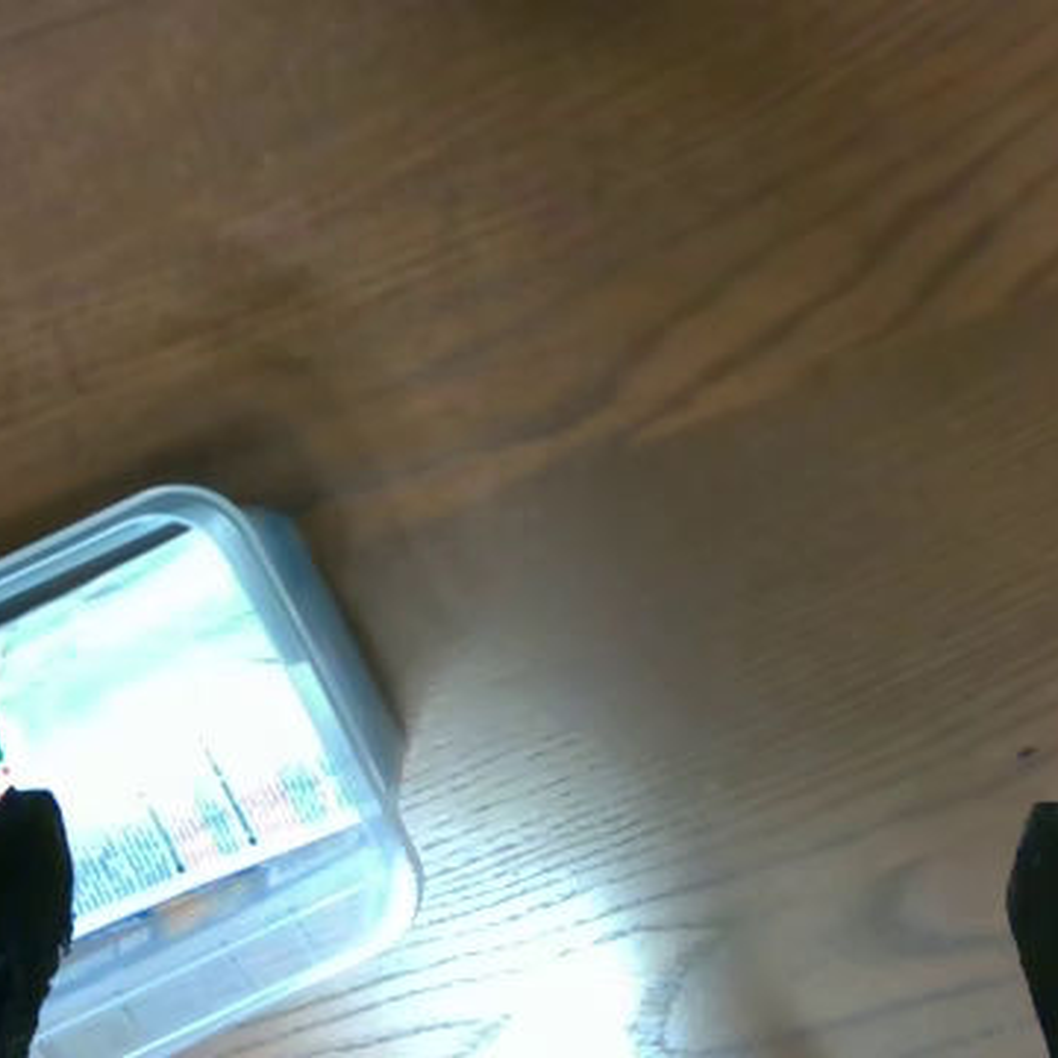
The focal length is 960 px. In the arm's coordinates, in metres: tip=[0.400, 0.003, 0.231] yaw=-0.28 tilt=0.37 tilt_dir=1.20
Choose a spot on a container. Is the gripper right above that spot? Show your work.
Container: at (124, 674)
Going straight down, the gripper lands at: (515, 583)
Error right in the picture ≈ -0.112 m
Error up in the picture ≈ -0.020 m
Picture right, in the arm's axes = (cos(yaw), sin(yaw)) = (cos(-0.28), sin(-0.28)) = (0.961, -0.276)
Picture up, in the arm's axes = (-sin(yaw), cos(yaw)) = (0.276, 0.961)
Move = error right * picture right + error up * picture up = -0.112 * (0.961, -0.276) + (-0.020) * (0.276, 0.961) = (-0.113, 0.012) m
New position = tip + move = (0.400, 0.003) + (-0.113, 0.012) = (0.287, 0.015) m
Length of the move = sqrt((-0.113)^2 + 0.012^2) = 0.114 m
Lined up (within 0.02 m)? 0.114 >= 0.02, so no
